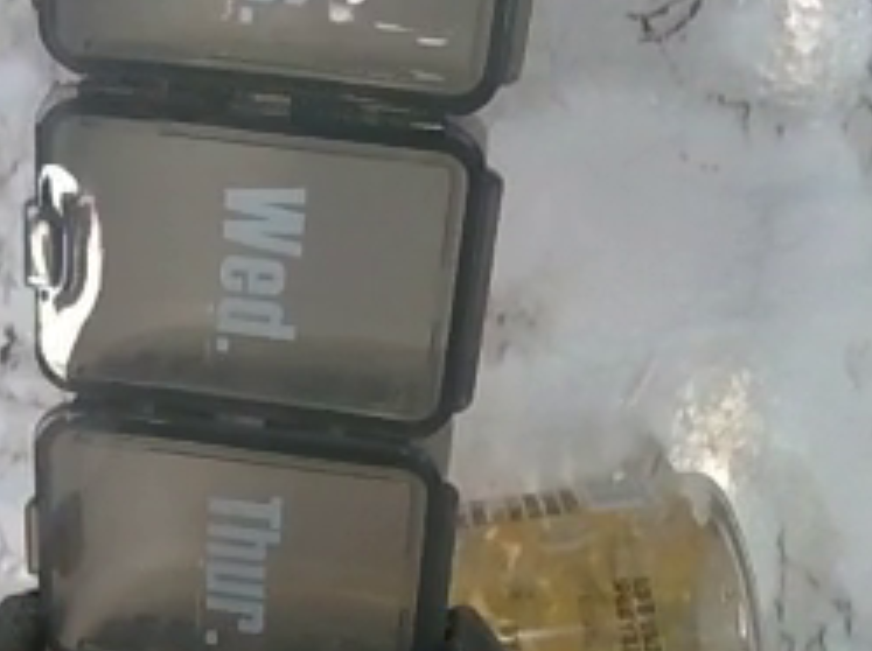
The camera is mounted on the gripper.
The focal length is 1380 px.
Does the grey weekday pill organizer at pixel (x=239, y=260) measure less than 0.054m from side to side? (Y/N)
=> Y
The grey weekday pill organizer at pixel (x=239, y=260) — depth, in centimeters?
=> ~12.2cm
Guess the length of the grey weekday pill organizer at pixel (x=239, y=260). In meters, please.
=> ~0.041m
